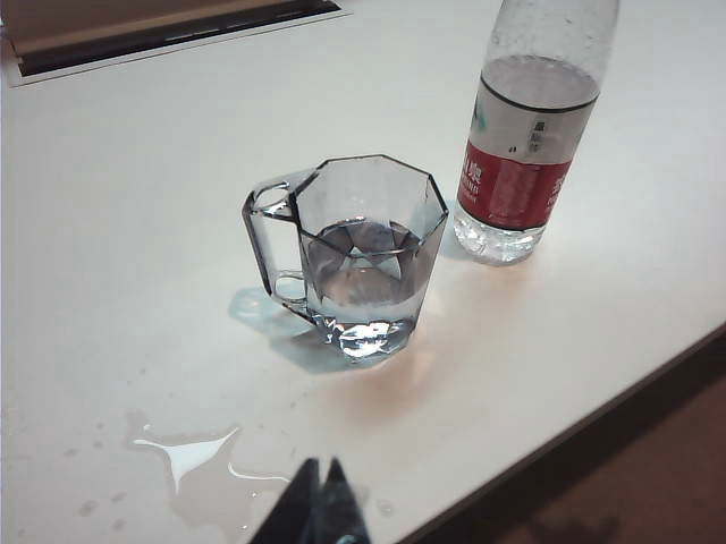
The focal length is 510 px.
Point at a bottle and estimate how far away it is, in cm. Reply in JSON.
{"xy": [548, 51], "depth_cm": 28.4}
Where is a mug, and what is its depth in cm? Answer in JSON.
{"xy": [369, 214], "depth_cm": 30.6}
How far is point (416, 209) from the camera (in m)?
0.290
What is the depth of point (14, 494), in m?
0.259
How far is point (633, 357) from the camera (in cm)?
32.5
